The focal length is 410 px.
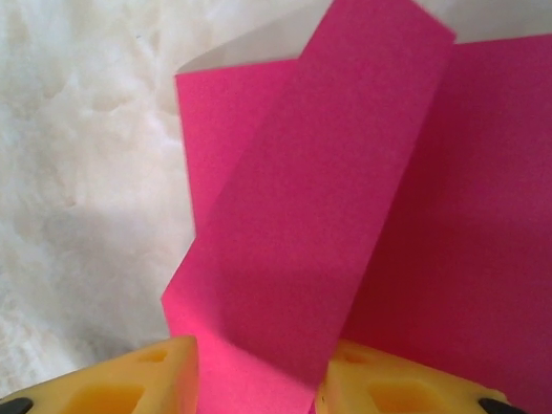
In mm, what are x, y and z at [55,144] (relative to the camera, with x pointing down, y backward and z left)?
(-26, -161, 90)

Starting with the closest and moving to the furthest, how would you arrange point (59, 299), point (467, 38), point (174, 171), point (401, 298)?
point (467, 38), point (401, 298), point (174, 171), point (59, 299)

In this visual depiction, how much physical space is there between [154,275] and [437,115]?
10.7cm

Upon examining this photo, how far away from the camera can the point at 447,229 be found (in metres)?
0.077

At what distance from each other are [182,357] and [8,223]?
197 mm

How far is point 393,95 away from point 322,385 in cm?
5.6

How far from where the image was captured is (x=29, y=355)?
27.0 centimetres

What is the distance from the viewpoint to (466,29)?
6.6cm

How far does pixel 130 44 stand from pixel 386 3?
0.259 ft

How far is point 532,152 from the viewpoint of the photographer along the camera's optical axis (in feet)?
0.215

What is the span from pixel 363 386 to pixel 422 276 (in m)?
0.025

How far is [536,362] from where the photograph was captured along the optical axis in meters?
0.074

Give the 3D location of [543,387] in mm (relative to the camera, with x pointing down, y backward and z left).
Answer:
(32, -75, -47)

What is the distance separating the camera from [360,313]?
94 millimetres

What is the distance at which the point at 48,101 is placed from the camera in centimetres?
15.5

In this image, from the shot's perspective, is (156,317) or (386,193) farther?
(156,317)

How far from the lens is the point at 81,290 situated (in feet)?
0.609

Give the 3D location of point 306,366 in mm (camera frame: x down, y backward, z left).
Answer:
(31, -80, -6)

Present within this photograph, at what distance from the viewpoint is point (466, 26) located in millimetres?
66

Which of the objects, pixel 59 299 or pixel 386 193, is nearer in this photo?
pixel 386 193

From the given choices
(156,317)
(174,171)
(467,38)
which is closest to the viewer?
(467,38)

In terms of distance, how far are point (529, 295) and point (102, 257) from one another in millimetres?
145

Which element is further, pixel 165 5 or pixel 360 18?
pixel 165 5
